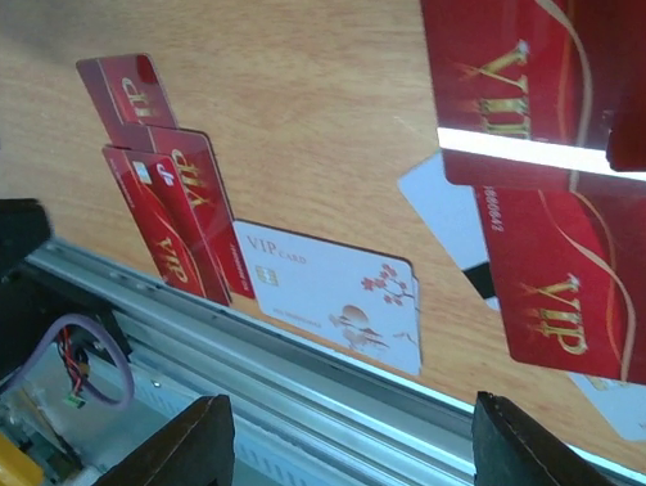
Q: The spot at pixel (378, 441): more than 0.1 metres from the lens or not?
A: yes
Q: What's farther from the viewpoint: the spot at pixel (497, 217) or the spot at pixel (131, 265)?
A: the spot at pixel (131, 265)
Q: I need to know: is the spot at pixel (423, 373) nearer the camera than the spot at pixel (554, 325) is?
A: no
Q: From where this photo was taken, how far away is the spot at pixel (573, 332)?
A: approx. 0.148 metres
